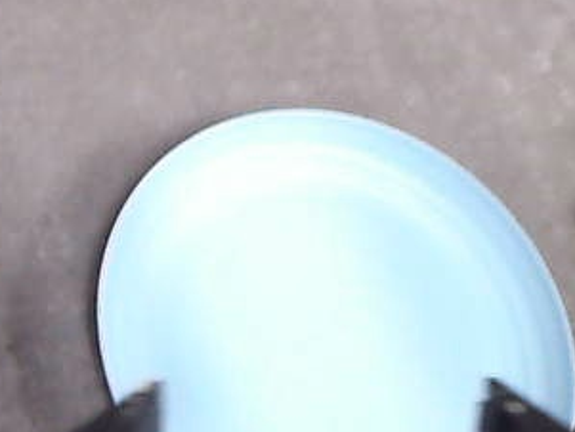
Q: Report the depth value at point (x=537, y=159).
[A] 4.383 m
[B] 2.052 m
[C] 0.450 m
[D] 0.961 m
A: C
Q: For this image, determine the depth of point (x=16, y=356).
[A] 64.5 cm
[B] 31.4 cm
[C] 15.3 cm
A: B
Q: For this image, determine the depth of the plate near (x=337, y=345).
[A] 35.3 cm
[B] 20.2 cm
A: A
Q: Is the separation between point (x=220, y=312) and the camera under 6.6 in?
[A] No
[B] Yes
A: A
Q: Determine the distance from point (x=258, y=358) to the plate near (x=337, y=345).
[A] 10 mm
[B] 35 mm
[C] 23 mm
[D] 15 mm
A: B
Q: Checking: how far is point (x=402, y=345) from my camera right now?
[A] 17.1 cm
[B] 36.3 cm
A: B
